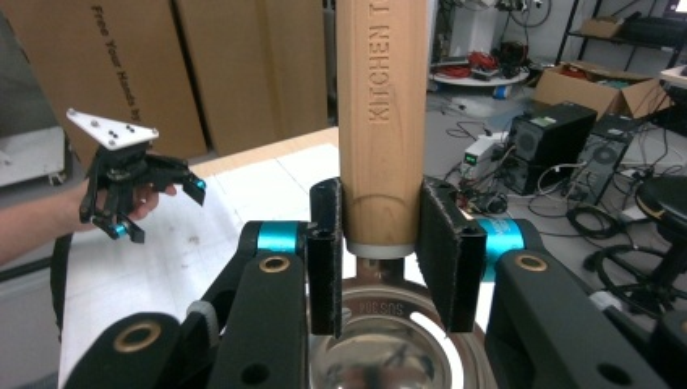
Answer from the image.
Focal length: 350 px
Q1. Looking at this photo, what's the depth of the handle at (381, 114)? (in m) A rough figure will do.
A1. About 0.09 m.

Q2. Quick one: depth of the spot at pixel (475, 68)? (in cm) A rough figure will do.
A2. I'd say 287 cm.

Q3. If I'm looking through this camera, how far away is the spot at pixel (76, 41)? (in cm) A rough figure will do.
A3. Approximately 164 cm.

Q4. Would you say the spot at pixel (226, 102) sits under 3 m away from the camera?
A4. yep

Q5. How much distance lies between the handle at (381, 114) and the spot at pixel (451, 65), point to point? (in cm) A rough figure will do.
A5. Around 315 cm.

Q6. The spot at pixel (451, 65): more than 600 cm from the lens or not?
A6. nope

